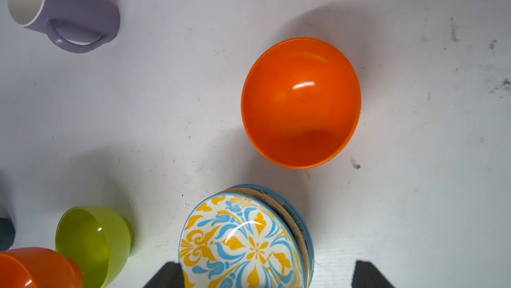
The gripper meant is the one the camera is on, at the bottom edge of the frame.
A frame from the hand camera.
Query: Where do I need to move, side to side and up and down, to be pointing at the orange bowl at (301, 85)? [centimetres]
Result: Move 3.6 cm right and 1.1 cm up to align with the orange bowl at (301, 85).
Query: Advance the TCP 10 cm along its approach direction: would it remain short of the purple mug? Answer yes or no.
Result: Yes.
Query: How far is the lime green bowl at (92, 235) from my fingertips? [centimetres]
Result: About 39.3 cm straight-line.
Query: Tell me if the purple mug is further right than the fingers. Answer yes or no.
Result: No.
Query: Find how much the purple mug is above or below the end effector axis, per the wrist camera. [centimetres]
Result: Nudge it 8.3 cm up.
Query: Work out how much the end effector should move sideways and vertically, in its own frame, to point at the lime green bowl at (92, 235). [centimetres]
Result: The alignment correction needed for the lime green bowl at (92, 235) in the gripper's own frame is 26.4 cm left and 20.6 cm down.
